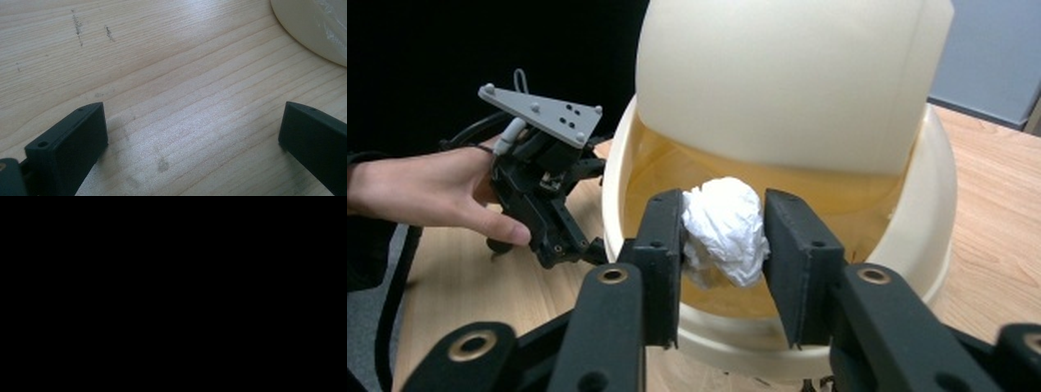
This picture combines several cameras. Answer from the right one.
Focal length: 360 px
depth of the crumpled white paper wad at [724, 229]
Round it. Answer: Approx. 9 centimeters.
Say whether the point at [845, 190] is located less than 4 centimeters from the camera that shot this. Answer: No.
From the camera, how far is the point at [751, 371]? Round it. Answer: Approx. 9 centimeters.
